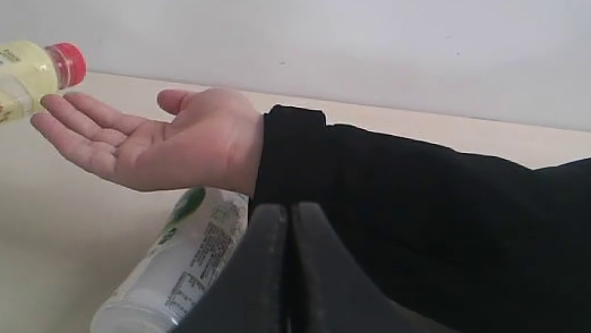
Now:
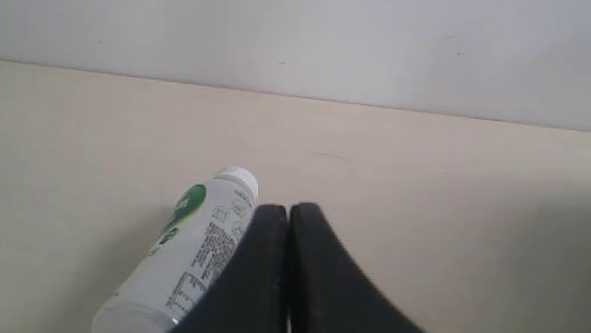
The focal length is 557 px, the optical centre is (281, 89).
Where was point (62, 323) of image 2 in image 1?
[62, 323]
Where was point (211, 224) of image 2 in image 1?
[210, 224]
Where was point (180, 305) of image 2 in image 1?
[179, 304]
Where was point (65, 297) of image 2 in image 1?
[64, 297]
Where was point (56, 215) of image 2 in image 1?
[55, 216]
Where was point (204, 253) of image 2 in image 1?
[203, 253]
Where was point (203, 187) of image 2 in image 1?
[201, 188]
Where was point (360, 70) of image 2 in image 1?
[359, 71]
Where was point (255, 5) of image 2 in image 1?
[254, 5]
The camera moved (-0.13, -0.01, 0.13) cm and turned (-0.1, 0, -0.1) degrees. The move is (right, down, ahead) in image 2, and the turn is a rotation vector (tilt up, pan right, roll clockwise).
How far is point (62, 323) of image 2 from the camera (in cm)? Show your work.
In image 1: (62, 323)
Lens distortion: small
Without the rotation = (62, 323) rotated by (0.1, 0, 0.1) degrees = (62, 321)
Shift in y = 321 - 323 = -2 px, too small to triangulate
Estimated depth ≈ 37.2 cm
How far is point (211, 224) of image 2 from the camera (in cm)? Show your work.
In image 1: (210, 224)
Lens distortion: small
Without the rotation = (210, 224) rotated by (0.1, 0, 0.1) degrees = (210, 223)
Shift in x = 210 - 211 = -1 px, too small to triangulate
Estimated depth ≈ 36.8 cm
